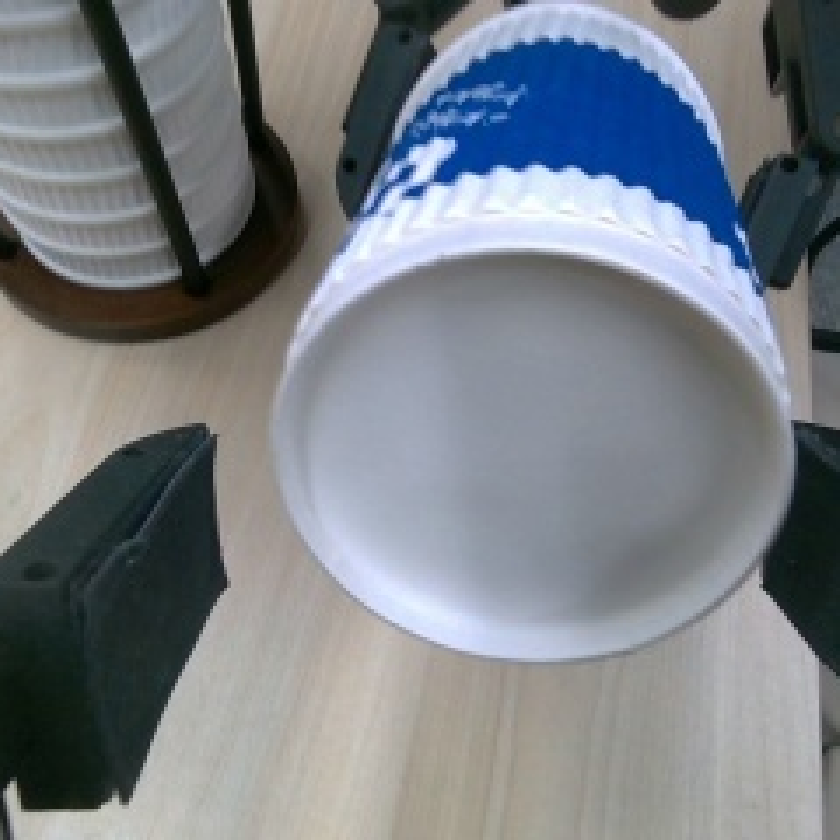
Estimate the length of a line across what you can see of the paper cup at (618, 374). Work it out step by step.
Actual size ≈ 5.5 cm
Edge pixels: (347, 243), (791, 458)
Apparent size = √((791 - 347)² + (458 - 243)²) = 493 px
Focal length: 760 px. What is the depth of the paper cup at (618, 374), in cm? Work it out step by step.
Depth = focal length × actual size / apparent size = 760 × 5.5 / 493 = 8.5 cm
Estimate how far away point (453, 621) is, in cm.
10.1
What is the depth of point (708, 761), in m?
0.197
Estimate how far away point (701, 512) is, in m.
0.090
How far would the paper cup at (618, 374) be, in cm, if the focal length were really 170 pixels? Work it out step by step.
Depth = focal length × actual size / apparent size = 170 × 5.5 / 493 = 1.9 cm
